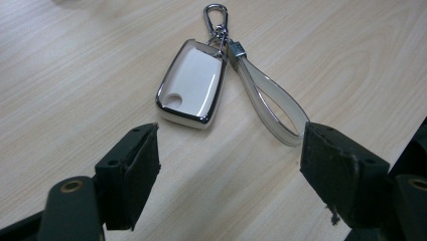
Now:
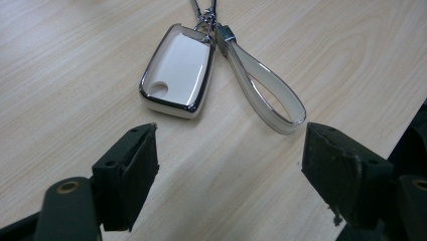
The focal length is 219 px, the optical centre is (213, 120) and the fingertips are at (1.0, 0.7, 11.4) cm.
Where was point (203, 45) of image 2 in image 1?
[216, 60]
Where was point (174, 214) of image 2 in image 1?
[186, 219]
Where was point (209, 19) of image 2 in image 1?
[221, 35]
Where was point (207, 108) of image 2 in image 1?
[218, 120]
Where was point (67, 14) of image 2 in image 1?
[88, 27]
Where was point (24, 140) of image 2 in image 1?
[48, 145]
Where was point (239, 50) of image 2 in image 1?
[249, 65]
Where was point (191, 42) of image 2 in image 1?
[204, 57]
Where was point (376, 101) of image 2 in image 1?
[379, 116]
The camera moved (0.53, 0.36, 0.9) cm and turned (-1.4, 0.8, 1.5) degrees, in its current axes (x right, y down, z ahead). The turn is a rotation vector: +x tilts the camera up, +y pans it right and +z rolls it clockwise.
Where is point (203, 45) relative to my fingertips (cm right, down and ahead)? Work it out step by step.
Same point in image 1: (216, 60)
Lens distortion: small
Corrected for the turn = (216, 60) rotated by (1.4, -0.8, -1.5) degrees = (211, 54)
Parallax in y = 54 - 45 = 9 px, too small to triangulate
Depth by eye: about 15.7 cm
Right of the camera = (x - centre x) * depth / focal length = (203 - 213) * 15.7 / 219 = -0.7 cm
Down from the camera = (y - centre y) * depth / focal length = (45 - 120) * 15.7 / 219 = -5.4 cm
Offset = (right, down, depth) - fingertips = (-0.7, -5.4, 15.7) - (1.0, 0.7, 11.4) = (-1.7, -6.1, 4.3) cm
Is that point where the fingertips would close? no
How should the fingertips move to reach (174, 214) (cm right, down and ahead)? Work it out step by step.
Same point in image 1: (186, 219)
Lens distortion: small
Corrected for the turn = (186, 219) rotated by (1.4, -0.8, -1.5) degrees = (186, 213)
Parallax in x = 186 - 174 = 12 px
Pixels from centre = 186 - 213 = -27 px
Depth = (focal length * move right - pixels from centre * move ahead) / parallax = (219 * 0.53 - (-27) * 0.9) / 12 = (116.07 - (-24.3)) / 12 = 140.37 / 12 = 11.7 cm
Right of the camera = (x - centre x) * depth / focal length = (174 - 213) * 11.7 / 219 = -2.1 cm
Down from the camera = (y - centre y) * depth / focal length = (214 - 120) * 11.7 / 219 = 5.0 cm
Offset = (right, down, depth) - fingertips = (-2.1, 5.0, 11.7) - (1.0, 0.7, 11.4) = (-3.1, 4.3, 0.3) cm
Is that point where the fingertips would close? no
